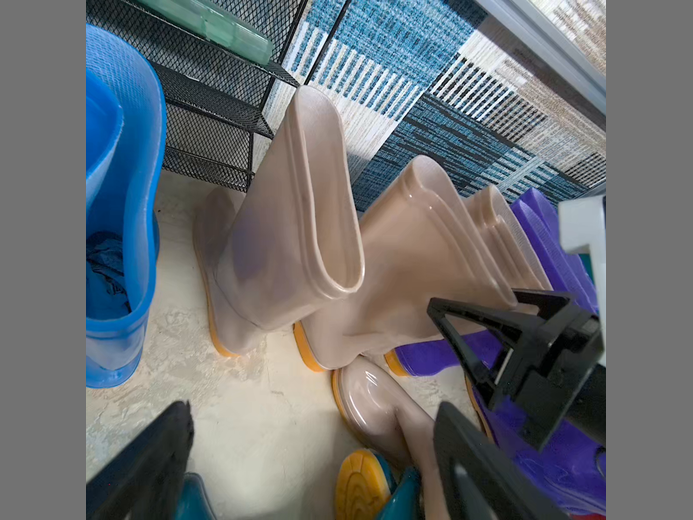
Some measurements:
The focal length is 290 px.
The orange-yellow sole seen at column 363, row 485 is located 29 centimetres from the end effector's fingertips.
